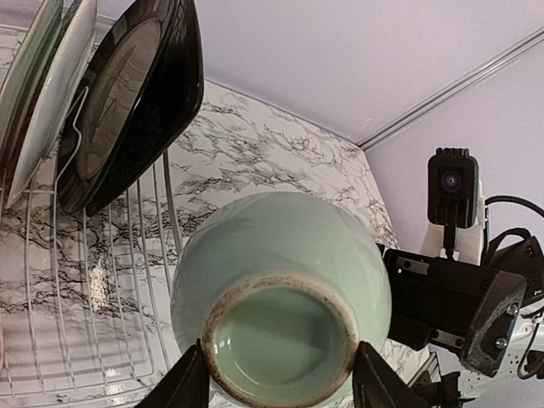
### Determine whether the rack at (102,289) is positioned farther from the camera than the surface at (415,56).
Nope.

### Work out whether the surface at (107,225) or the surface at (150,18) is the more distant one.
Between the surface at (150,18) and the surface at (107,225), the one that lies farther from the camera is the surface at (107,225).

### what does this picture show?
a pale green bowl held in a gripper over a marble-patterned counter, next to a wire rack with dishes and another robot gripper.

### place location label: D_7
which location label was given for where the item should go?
the item should go to D_7.

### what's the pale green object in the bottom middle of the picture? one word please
bowl

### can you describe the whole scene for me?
a gripper at the bottom of the view is holding a pale green bowl by its base, with the unglazed foot ring facing the camera. on the left, plates and a dark dish stand in a wire rack on a marble-patterned surface. on the right there's a black robot gripper with a small camera mounted on it, in front of a plain pale wall.

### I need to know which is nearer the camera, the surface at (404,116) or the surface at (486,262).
Between the surface at (486,262) and the surface at (404,116), the nearer to the camera turns out to be the surface at (486,262).

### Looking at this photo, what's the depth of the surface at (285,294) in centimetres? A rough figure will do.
Along the camera's viewing axis, the surface at (285,294) is 9 cm out.

